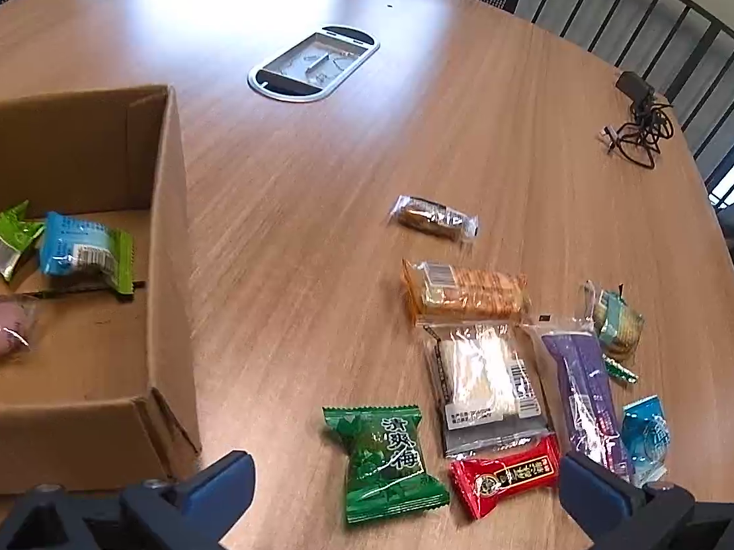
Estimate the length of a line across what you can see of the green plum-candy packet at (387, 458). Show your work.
Physical span ≈ 5.7 cm
Endpoints: (376, 407), (399, 513)
Span in the image = √((399 - 376)² + (513 - 407)²) = 108 px
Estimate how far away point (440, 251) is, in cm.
37.9
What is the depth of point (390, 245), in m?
0.367
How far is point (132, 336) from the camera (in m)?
0.254
